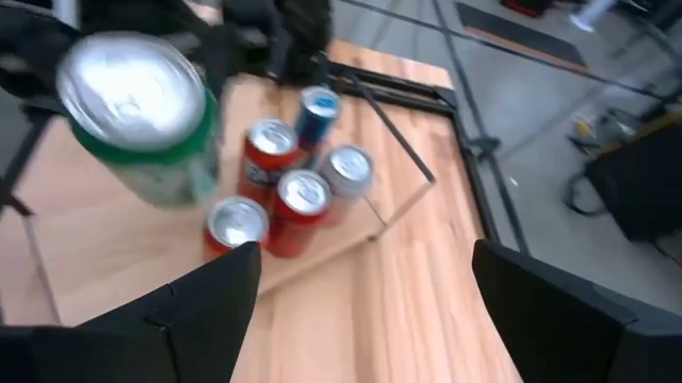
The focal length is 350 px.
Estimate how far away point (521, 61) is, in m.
3.04
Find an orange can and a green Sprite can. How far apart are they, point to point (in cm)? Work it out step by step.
Orange can: pixel (302, 202), depth ≈ 36.4 cm
Green Sprite can: pixel (141, 104), depth ≈ 14.9 cm
Difference across the image ≈ 6.7 cm
Depth difference = 36.4 − 14.9 = 21.5 cm
Total distance = √(difference across the image² + depth difference²) = √(6.7² + 21.5²) = 22.5 cm
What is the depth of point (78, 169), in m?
0.47
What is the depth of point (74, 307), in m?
0.35
